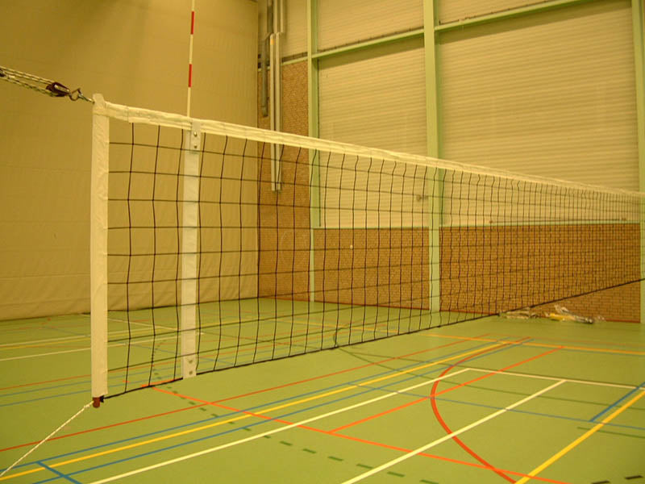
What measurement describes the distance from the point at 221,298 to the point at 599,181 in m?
7.54

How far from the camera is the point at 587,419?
418cm

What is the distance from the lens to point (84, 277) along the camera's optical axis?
10094 millimetres

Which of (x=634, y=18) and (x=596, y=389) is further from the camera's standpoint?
(x=634, y=18)

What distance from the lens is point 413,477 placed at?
3.15m

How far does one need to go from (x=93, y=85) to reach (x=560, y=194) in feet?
26.1

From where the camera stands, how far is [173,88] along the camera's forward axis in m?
11.4

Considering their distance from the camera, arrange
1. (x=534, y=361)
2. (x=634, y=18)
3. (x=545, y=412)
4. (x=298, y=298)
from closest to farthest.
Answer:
(x=545, y=412)
(x=534, y=361)
(x=634, y=18)
(x=298, y=298)

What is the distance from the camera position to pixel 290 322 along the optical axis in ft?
30.5

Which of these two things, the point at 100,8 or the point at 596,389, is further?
the point at 100,8

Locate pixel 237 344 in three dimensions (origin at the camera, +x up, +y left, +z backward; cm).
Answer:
(-121, 100, -700)

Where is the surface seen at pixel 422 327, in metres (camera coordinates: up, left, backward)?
(-1.20, -1.42, -8.42)

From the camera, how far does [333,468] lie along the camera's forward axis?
3.30 metres

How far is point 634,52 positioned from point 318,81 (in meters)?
5.83

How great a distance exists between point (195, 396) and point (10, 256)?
581 centimetres

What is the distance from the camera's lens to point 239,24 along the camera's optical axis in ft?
41.3

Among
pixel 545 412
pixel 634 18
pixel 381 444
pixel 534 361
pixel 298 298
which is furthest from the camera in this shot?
pixel 298 298

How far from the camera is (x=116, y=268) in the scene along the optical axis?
34.4 ft

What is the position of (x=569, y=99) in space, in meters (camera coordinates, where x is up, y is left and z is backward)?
(2.22, -3.85, -9.29)

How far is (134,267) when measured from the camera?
10867 mm

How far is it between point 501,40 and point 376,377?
6.79 meters

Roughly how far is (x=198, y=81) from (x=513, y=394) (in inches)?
362

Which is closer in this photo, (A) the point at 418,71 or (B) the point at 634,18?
(B) the point at 634,18
